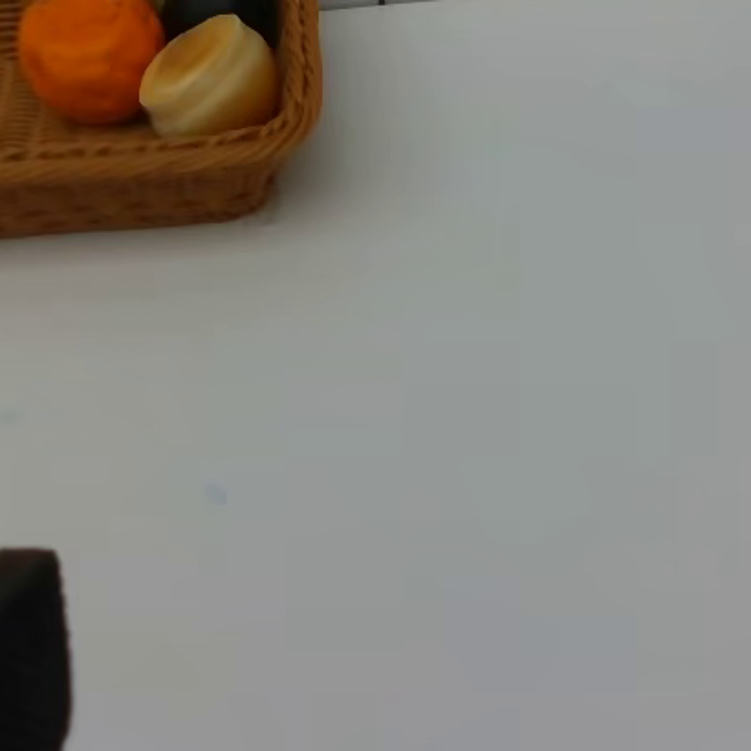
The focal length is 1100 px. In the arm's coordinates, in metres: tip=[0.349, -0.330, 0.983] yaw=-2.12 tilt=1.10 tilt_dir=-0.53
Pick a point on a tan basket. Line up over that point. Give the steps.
Tan basket: at (55, 184)
Spot straight below the gripper: below the picture
Offset right in the picture ≈ -0.163 m
Offset up in the picture ≈ 0.305 m
Picture right, in the arm's axes = (cos(yaw), sin(yaw)) = (cos(-2.12), sin(-2.12)) = (-0.522, -0.853)
Picture up, in the arm's axes = (-sin(yaw), cos(yaw)) = (0.853, -0.522)
Move = offset right × picture right + offset up × picture up = -0.163 × (-0.522, -0.853) + 0.305 × (0.853, -0.522) = (0.345, -0.020) m
Goal = tip + move = (0.349, -0.330) + (0.345, -0.020) = (0.694, -0.350) m
Distance to move = √(0.345² + (-0.020)²) = 0.346 m
Lined up before moving (within 0.02 m)? 0.346 ≥ 0.02, so no
